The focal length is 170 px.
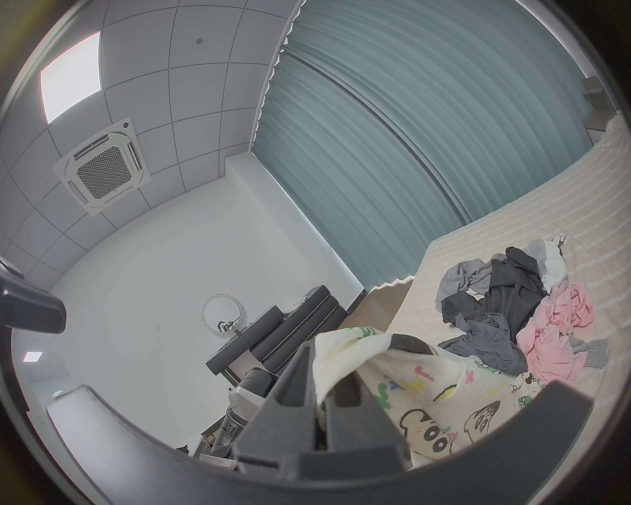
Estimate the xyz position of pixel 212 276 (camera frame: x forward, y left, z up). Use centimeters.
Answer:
(195.7, 130.5, -30.4)

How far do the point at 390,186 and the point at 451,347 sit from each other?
1408 mm

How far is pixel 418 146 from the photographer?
105.5 cm

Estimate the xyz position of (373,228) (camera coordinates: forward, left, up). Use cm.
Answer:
(181.5, -63.9, 26.2)

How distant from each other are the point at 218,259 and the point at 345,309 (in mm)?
1819

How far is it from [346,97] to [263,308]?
2.460 m

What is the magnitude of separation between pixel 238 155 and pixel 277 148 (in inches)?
29.79

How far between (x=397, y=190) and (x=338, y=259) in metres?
1.291

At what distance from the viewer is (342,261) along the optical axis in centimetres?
243.5

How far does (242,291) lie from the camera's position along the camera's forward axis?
204.8 centimetres

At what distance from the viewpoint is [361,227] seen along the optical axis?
190.3 centimetres

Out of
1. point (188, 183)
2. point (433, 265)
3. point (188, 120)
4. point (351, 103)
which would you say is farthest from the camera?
point (188, 183)

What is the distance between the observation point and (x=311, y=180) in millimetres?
2008

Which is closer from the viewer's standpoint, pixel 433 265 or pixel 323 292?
pixel 433 265

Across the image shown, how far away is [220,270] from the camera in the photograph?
2.025m

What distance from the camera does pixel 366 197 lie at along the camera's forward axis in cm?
164.7

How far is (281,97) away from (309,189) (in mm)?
1197

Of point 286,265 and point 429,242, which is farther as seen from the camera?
point 286,265

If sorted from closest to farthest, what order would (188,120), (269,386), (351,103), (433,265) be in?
(269,386)
(433,265)
(351,103)
(188,120)

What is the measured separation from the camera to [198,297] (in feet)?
5.898

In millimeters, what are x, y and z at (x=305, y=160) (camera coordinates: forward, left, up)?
(1888, 113, 1103)

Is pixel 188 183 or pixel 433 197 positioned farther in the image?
pixel 188 183

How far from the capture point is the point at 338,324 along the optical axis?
2086 mm
